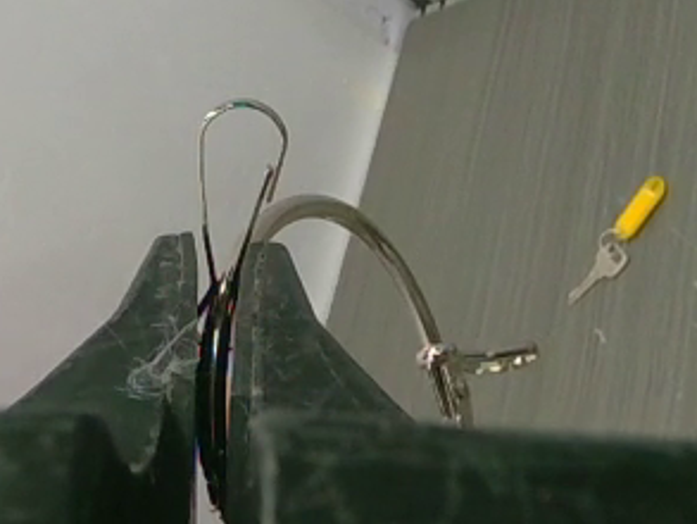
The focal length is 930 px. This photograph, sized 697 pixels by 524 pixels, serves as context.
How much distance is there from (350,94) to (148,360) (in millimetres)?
868

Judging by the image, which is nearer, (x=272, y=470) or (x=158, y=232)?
(x=272, y=470)

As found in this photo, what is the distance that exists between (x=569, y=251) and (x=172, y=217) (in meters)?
0.341

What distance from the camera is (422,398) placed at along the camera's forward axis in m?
0.746

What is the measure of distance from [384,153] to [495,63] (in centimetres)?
14.3

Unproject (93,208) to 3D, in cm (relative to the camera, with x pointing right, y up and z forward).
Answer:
(-21.7, 4.5, 77.8)

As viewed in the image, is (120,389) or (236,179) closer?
(120,389)

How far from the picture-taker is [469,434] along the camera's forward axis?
36mm

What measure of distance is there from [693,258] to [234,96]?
0.436 metres

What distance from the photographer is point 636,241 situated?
64.4cm

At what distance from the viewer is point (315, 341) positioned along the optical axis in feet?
0.336

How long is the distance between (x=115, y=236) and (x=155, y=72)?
0.153 metres

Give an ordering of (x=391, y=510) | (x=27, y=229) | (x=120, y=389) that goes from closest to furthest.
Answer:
(x=391, y=510) < (x=120, y=389) < (x=27, y=229)

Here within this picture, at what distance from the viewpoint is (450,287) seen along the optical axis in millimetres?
768

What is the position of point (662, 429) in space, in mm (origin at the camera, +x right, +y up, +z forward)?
(180, -96, 583)

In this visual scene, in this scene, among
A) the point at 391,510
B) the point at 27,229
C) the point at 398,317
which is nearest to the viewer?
the point at 391,510

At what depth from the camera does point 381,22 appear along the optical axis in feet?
3.190

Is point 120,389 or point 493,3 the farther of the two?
point 493,3

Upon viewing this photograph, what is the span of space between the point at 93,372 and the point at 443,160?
75.8cm

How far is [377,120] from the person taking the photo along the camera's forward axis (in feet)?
3.117

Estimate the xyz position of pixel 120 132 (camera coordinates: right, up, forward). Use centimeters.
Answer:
(-19.9, 11.3, 79.5)

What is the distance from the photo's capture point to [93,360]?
0.093 meters

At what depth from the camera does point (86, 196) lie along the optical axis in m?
0.775
